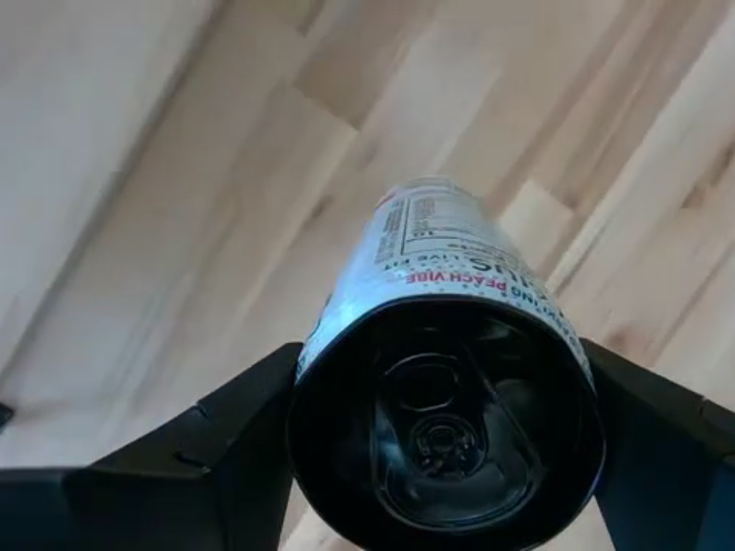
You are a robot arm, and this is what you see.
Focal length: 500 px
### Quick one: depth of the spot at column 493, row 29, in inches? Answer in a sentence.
The estimated depth of the spot at column 493, row 29 from the camera is 9.6 in.

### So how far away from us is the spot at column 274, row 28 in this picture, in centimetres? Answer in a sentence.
From where the picture was taken, the spot at column 274, row 28 is about 23.2 cm away.

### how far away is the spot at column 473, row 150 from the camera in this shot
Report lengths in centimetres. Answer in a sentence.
The depth of the spot at column 473, row 150 is 25.6 cm.

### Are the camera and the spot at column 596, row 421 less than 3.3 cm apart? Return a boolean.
false

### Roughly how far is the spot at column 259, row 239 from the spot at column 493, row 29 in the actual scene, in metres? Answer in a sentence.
The estimated distance from the spot at column 493, row 29 to the spot at column 259, row 239 is 0.157 m.

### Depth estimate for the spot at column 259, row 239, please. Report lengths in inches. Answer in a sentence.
The spot at column 259, row 239 lies at roughly 9.9 in from the camera.

